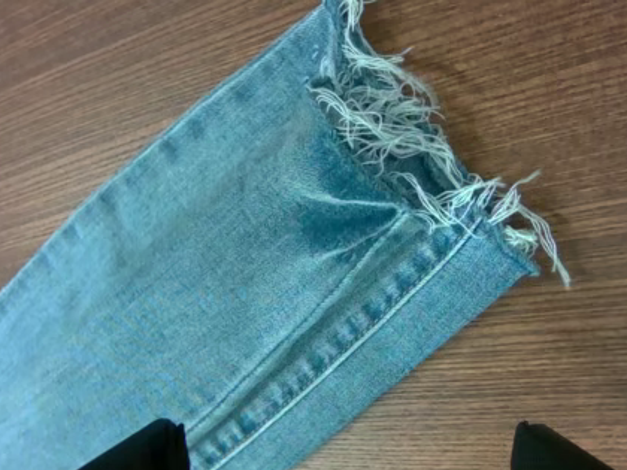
> How far ahead of the fingertips is the denim near (x=282, y=255), measured along the gripper's pointing direction?
109 millimetres.
> left or right of the gripper, the denim near (x=282, y=255)?
Left.
